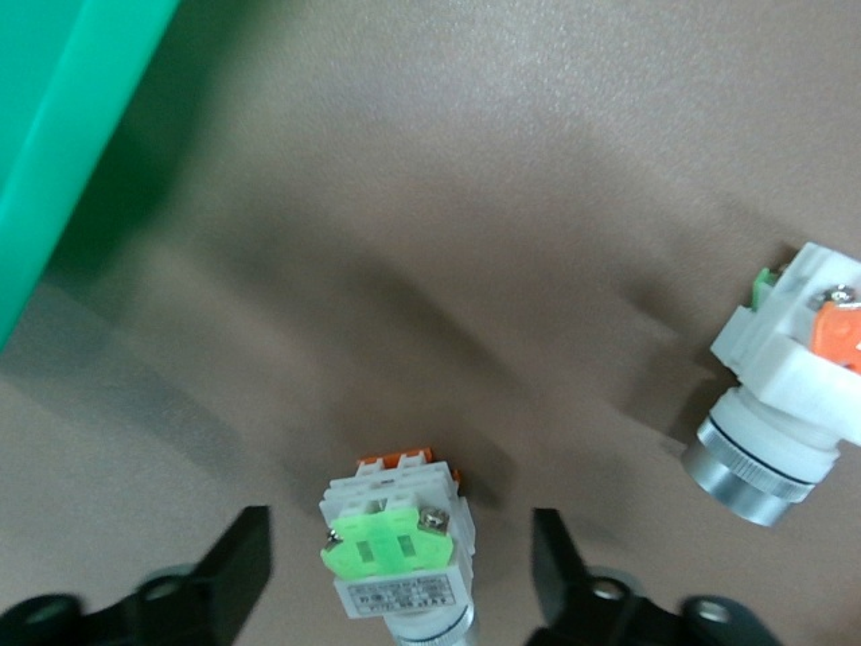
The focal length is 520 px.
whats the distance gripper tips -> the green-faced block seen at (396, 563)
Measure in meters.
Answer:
0.017m
